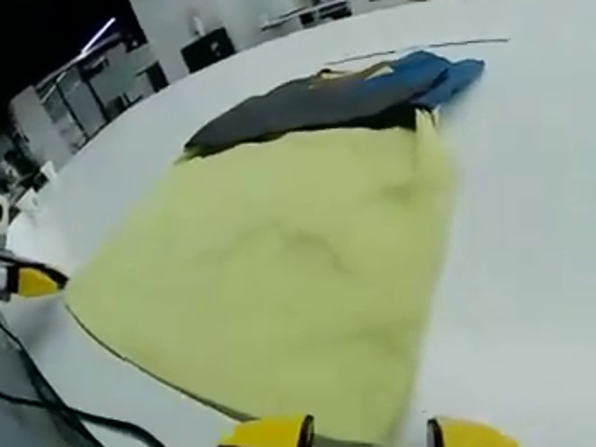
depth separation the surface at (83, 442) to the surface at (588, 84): 6 cm
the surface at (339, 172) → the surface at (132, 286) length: 18 cm
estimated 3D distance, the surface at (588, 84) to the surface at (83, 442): 47 cm
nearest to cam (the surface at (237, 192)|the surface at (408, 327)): the surface at (408, 327)
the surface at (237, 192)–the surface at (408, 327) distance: 20 cm
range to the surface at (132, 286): 26 cm
